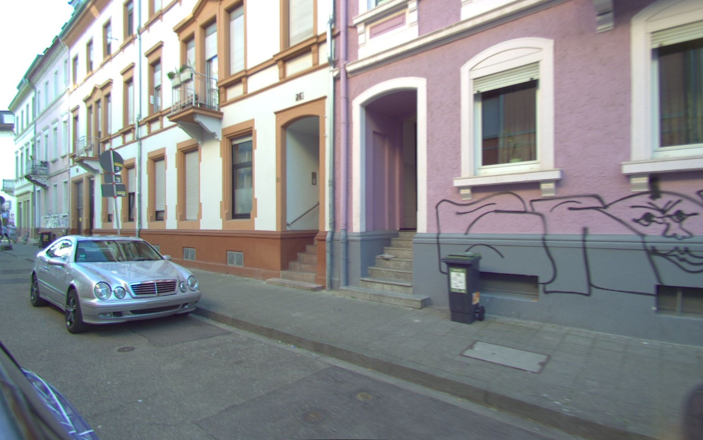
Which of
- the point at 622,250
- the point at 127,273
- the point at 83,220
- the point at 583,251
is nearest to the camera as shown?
the point at 622,250

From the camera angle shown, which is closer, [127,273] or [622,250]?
[622,250]

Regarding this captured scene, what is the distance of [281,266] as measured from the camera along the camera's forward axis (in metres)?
8.56

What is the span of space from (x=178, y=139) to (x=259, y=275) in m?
6.04

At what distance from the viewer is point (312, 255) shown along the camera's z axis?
29.3 ft

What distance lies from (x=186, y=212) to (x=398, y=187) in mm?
7677

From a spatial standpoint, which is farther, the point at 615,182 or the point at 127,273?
the point at 127,273

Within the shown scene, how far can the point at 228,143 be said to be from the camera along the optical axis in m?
10.3

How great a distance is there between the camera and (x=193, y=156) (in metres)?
11.9

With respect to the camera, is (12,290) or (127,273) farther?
(12,290)

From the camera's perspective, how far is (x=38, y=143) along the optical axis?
26.9 meters

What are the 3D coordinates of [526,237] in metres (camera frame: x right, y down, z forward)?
(2.50, 0.25, 5.08)

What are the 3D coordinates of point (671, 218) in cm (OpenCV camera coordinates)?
(370, -1, 415)

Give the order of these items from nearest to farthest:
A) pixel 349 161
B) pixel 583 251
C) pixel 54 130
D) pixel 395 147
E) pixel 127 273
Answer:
pixel 583 251, pixel 127 273, pixel 349 161, pixel 395 147, pixel 54 130

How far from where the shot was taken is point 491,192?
545 centimetres

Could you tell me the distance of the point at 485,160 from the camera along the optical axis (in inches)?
224

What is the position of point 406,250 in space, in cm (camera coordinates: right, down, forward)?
(119, 61, 719)

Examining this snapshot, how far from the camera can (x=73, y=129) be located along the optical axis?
20.8 meters

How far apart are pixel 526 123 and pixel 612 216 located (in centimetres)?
207

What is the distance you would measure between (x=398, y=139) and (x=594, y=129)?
4.04 m

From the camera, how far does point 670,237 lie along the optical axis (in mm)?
4117

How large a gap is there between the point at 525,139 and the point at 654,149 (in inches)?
70.1

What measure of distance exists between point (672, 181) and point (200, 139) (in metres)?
10.8
